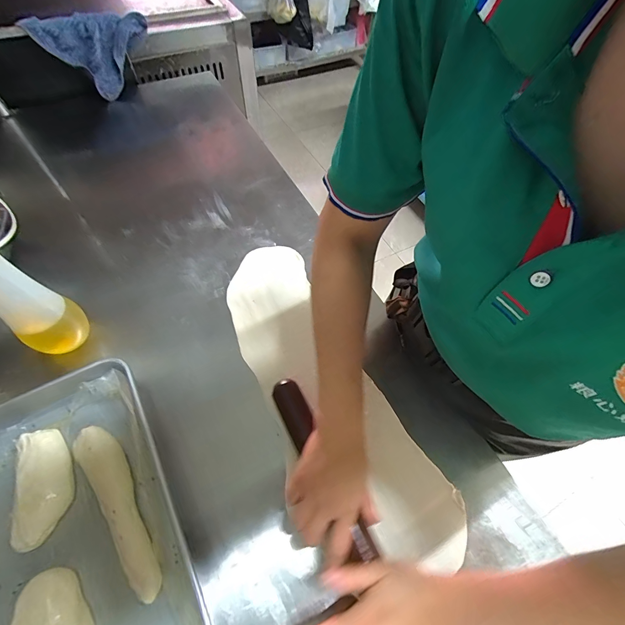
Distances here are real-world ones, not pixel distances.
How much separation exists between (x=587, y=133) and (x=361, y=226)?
0.626ft

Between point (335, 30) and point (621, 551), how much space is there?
9.548ft

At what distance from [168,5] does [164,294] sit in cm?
99.9

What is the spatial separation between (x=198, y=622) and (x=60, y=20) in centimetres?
124.9

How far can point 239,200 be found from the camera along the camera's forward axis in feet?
2.203

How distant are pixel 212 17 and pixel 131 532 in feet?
4.158

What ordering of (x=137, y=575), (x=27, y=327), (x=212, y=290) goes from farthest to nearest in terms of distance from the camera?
(x=212, y=290), (x=27, y=327), (x=137, y=575)

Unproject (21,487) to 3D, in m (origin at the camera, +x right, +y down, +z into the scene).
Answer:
(-0.332, 0.200, 0.384)

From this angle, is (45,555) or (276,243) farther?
(276,243)

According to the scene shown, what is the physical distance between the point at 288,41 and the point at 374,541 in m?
2.771

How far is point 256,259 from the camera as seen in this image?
0.595 meters

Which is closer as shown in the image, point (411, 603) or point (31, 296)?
point (411, 603)

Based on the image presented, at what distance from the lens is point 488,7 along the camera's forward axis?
165mm

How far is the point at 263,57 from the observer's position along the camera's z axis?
7.550 feet

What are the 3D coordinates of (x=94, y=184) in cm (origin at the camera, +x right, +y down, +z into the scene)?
(-65.2, -38.3, 98.5)

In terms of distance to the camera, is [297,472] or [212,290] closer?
[297,472]

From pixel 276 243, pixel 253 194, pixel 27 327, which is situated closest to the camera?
pixel 27 327

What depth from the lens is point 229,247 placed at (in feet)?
2.008

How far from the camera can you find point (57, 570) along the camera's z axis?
359 millimetres

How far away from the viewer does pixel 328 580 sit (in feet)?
1.053

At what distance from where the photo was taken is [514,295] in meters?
0.199

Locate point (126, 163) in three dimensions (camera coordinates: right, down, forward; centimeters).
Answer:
(-54.5, -43.9, 96.6)

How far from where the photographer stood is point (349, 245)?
33.5 centimetres
